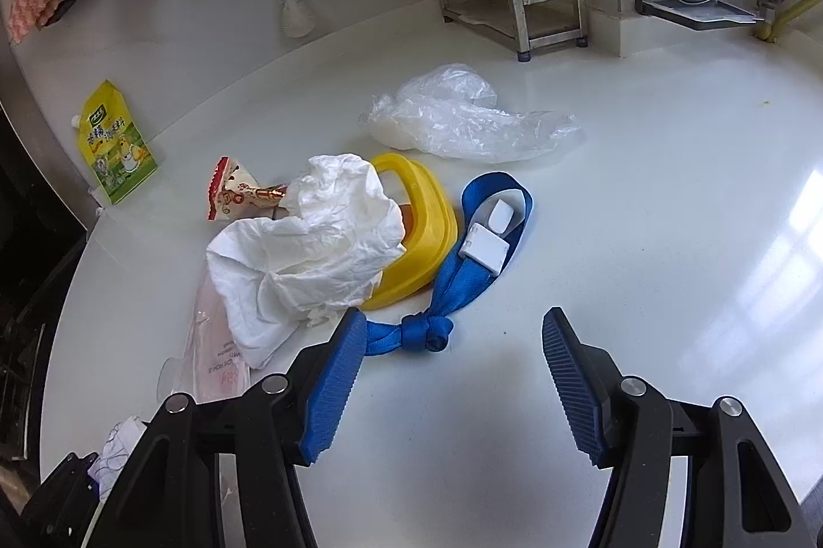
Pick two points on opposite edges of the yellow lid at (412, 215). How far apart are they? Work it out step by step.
Real span ≈ 6.5 cm
Opposite edges: (407, 298), (417, 161)
Apparent span = √((417 − 407)² + (298 − 161)²) = 137 px
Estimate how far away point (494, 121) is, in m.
0.208
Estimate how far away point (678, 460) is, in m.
0.089
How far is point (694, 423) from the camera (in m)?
0.064
